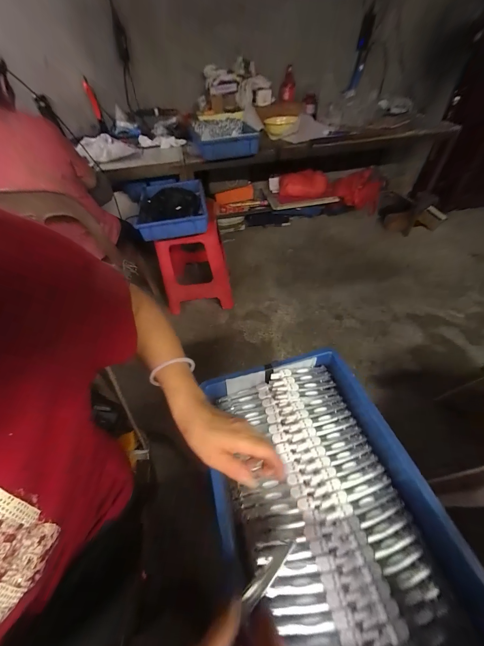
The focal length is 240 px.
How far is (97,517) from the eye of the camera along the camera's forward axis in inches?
12.46

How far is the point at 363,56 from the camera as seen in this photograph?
4.636 feet

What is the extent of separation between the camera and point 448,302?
1.35 metres

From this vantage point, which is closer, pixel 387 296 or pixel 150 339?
pixel 150 339

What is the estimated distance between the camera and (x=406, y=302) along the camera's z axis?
1.38 metres

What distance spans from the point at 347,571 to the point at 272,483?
0.13 metres

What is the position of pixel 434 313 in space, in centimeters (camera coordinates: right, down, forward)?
(106.0, -5.0, 130.2)

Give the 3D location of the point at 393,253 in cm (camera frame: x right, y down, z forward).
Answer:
(106.2, -48.5, 165.8)

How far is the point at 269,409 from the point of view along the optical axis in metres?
0.45

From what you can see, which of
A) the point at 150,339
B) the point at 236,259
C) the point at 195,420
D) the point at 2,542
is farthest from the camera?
the point at 236,259

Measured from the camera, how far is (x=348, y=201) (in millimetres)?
1912

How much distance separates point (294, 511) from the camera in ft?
1.14

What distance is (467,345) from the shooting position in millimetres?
1168

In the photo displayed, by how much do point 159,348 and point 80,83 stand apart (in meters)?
2.00

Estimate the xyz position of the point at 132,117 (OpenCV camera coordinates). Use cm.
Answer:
(-66.5, -124.5, 143.4)

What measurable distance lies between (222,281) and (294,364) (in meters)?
0.88

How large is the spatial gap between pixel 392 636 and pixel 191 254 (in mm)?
1674

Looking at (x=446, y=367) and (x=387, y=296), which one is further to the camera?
(x=387, y=296)

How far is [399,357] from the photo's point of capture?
1.14 meters

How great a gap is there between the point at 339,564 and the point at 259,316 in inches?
40.66

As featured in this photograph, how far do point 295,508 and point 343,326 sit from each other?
1044 millimetres

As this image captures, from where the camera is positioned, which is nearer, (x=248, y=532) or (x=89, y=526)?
(x=89, y=526)

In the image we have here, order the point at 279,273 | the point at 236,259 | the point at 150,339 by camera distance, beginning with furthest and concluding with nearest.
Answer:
the point at 236,259 → the point at 279,273 → the point at 150,339
